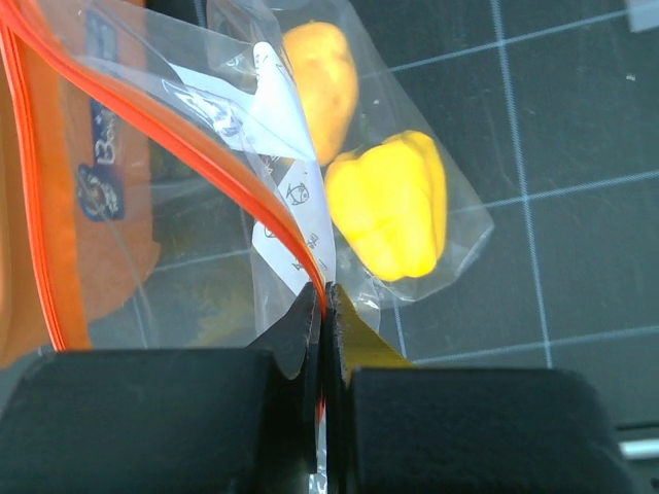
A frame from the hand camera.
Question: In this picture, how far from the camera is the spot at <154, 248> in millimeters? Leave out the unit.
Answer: 321

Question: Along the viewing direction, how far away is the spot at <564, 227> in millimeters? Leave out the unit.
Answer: 279

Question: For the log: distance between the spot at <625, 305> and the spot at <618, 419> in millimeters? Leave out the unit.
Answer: 84

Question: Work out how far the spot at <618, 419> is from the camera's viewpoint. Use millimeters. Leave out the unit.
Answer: 288

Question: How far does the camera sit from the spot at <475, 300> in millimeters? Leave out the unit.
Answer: 293

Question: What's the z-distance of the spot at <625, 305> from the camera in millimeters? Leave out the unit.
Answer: 279

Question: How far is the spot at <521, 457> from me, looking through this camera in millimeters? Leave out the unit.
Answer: 29

